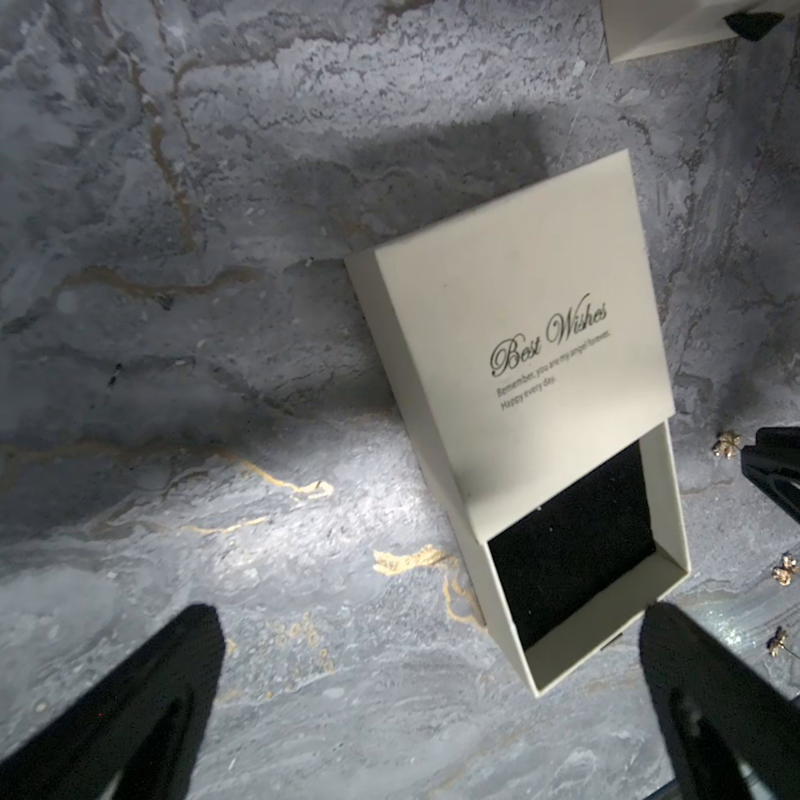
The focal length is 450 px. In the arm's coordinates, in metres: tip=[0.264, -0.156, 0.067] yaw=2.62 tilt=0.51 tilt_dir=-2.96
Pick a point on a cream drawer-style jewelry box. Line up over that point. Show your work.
Cream drawer-style jewelry box: pixel (525, 331)
Spot straight below the gripper: (366, 515)
Error right in the image ≈ 0.035 m
Error up in the image ≈ 0.058 m
Image right, in the arm's axes = (cos(yaw), sin(yaw)) = (cos(2.62), sin(2.62)) = (-0.867, 0.498)
Image up, in the arm's axes = (-sin(yaw), cos(yaw)) = (-0.498, -0.867)
Move = error right · image right + error up · image up = 0.035 · (-0.867, 0.498) + 0.058 · (-0.498, -0.867) = (-0.059, -0.033) m
Goal = tip + move = (0.264, -0.156) + (-0.059, -0.033) = (0.205, -0.189) m
Length of the move = √((-0.059)² + (-0.033)²) = 0.068 m
Lined up already (within 0.02 m)? 0.068 ≥ 0.02, so no
